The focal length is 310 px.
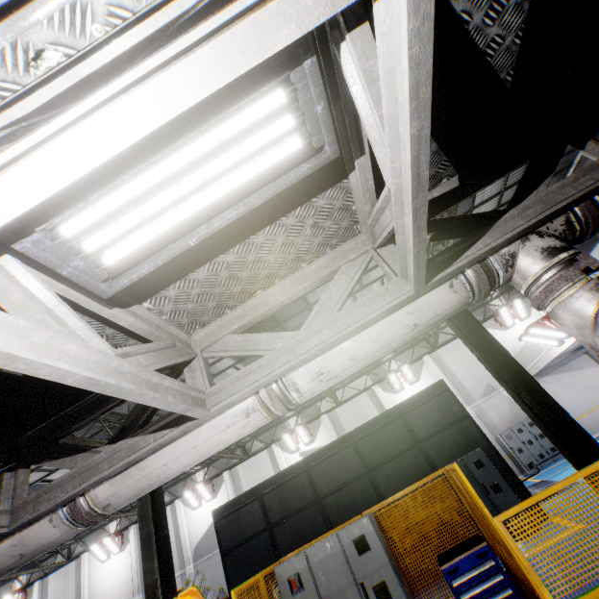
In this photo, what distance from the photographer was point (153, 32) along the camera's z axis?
119 centimetres

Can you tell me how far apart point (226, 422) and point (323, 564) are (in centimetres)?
500

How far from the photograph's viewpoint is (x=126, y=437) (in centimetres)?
266

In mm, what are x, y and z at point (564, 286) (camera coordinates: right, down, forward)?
(1980, -102, 2300)

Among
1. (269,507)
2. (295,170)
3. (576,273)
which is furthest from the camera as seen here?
(269,507)

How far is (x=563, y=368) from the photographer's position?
18426 mm

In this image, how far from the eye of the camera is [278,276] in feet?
9.40

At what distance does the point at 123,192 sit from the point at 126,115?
0.67 metres

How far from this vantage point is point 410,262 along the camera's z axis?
2257 millimetres

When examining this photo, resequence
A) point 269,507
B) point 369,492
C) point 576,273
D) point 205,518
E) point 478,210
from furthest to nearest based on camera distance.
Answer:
1. point 205,518
2. point 478,210
3. point 269,507
4. point 369,492
5. point 576,273

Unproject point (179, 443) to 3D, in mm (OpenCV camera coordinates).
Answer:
(-1035, 1239, 2655)

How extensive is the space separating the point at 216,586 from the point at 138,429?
76.3 feet

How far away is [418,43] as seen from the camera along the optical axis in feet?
3.40

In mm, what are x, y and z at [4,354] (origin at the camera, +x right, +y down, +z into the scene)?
(-1220, 226, 1271)

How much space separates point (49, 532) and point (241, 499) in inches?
408

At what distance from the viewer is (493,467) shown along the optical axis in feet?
30.0

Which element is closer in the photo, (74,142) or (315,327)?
(74,142)

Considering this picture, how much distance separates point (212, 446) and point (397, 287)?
209cm

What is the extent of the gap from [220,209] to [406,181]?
102 cm

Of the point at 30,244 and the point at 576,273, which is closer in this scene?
the point at 30,244

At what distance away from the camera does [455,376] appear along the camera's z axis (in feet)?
65.9

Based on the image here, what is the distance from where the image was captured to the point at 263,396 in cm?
263

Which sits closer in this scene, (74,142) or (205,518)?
(74,142)
